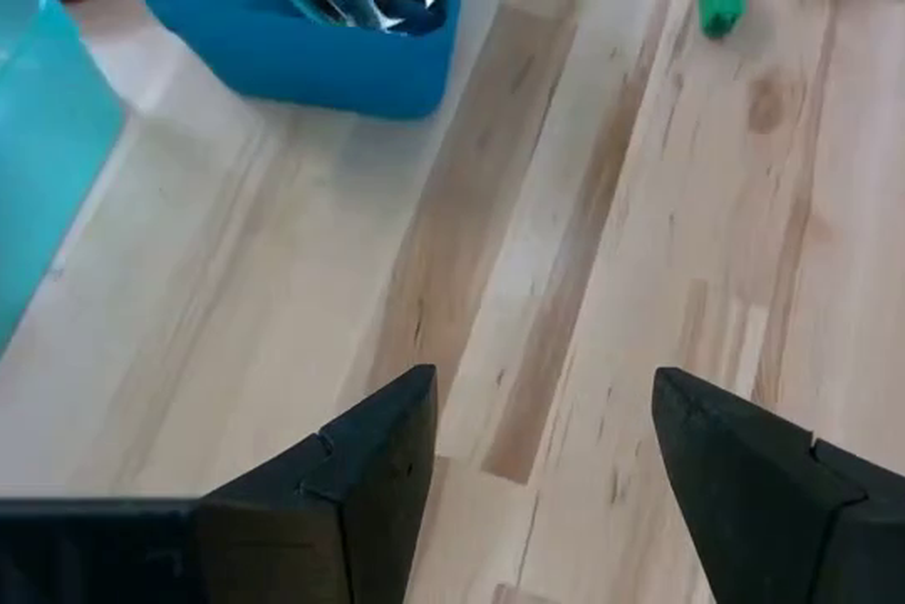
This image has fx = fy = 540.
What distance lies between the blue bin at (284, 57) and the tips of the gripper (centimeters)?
I'd put it at 19.2cm.
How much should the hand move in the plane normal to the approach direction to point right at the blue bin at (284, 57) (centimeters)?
Go 9.9cm left and 7.6cm up.
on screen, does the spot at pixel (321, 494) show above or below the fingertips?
In the picture, the spot at pixel (321, 494) is below the fingertips.
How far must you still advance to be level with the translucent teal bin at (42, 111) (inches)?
I'd say 4.8in.
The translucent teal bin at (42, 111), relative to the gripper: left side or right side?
Left, judging by the image.
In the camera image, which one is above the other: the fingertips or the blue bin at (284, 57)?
In the camera image, the blue bin at (284, 57) is above the fingertips.
